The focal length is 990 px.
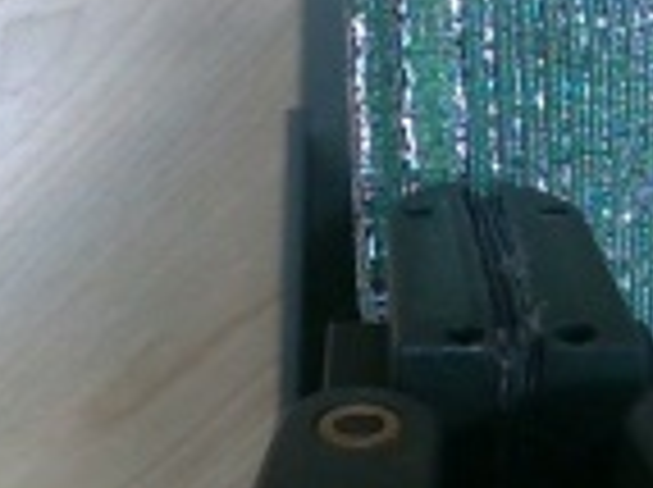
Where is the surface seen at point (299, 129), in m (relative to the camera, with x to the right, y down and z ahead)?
(-0.005, -0.021, 0.184)

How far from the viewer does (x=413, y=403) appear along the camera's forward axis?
0.255 feet

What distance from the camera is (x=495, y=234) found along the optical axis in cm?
11.0

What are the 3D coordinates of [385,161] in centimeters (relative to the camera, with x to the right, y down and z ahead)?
(0.8, -1.0, 12.5)

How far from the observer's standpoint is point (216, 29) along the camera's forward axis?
0.604 ft

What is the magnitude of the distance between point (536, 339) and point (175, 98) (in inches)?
4.61

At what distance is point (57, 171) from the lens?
0.606 ft

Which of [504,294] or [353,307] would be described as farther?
[353,307]

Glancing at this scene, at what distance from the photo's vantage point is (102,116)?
0.184 metres

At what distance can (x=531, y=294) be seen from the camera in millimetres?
90

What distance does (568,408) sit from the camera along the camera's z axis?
81 mm

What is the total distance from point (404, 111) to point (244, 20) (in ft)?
0.229

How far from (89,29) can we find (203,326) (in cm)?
5.8

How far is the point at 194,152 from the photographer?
0.606 feet

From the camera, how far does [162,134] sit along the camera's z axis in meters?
0.185

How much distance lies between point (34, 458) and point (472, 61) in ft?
0.364

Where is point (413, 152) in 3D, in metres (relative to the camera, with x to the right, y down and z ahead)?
(0.011, -0.012, 0.125)

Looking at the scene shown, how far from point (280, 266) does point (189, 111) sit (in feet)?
0.109
